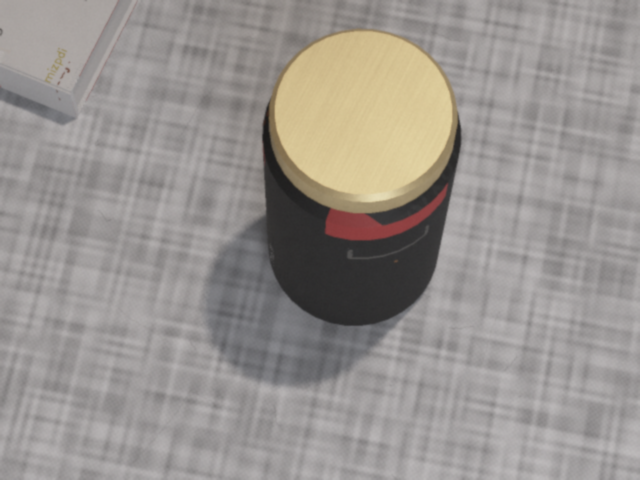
How far into the scene is the jar located at [358, 174], counting from the camera? No need to be exact.
About 641 mm
Ranking the spot at [286, 214] and the spot at [610, 220] by distance from the camera, which comes out farther?
The spot at [610, 220]
Between the spot at [381, 239] and the spot at [22, 245], which is at greater depth?
The spot at [22, 245]
Tell me how far it is between the jar located at [358, 174] and the spot at [286, 214]. No need to be exact.
About 47 mm
What distance is the spot at [514, 134] from the camera at? No need to be exact.
About 803 mm
Please tell me the depth of the spot at [50, 35] as seen from the camera. No need to be exact.
About 788 mm
